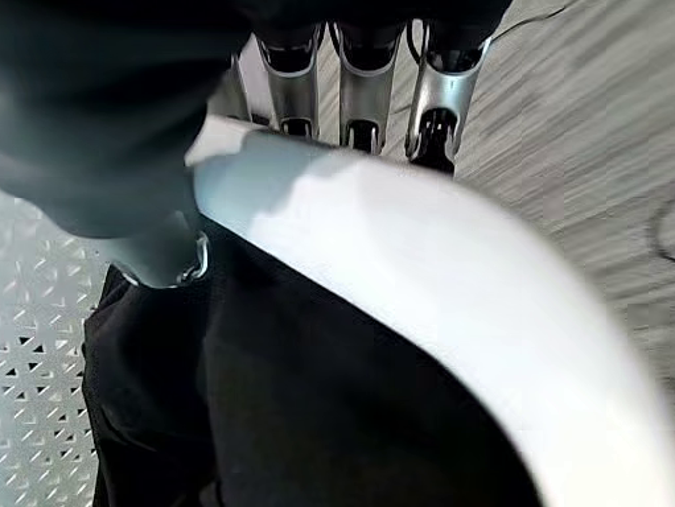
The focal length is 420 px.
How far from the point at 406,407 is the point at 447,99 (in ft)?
0.263

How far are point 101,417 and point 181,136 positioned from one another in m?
0.121

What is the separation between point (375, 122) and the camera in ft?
0.438

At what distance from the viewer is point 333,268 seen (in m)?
0.071

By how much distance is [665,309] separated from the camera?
67.8cm

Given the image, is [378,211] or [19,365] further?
[19,365]

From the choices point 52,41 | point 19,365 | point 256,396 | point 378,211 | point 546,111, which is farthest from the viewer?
point 546,111

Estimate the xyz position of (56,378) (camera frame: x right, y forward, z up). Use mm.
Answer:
(-143, 212, -64)

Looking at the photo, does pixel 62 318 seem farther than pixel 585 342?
Yes

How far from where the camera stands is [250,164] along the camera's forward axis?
0.080 meters

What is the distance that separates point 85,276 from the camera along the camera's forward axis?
206 millimetres

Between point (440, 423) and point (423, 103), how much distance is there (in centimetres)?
8.6

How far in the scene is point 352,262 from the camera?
0.225 ft

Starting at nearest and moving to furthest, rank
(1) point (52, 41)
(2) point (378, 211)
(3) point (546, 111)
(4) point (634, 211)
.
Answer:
(1) point (52, 41) → (2) point (378, 211) → (4) point (634, 211) → (3) point (546, 111)

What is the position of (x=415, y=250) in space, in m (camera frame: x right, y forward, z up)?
(0.012, 0.064, 0.000)

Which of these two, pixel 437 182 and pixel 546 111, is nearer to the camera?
pixel 437 182

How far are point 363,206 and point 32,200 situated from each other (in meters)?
0.050

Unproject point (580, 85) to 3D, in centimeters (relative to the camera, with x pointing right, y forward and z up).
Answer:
(50.7, 88.9, 35.1)

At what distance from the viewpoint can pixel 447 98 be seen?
4.44 inches

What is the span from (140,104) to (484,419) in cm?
7.2

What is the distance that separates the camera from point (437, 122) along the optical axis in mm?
121

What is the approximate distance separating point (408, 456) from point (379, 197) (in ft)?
0.151

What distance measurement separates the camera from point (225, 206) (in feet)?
0.275
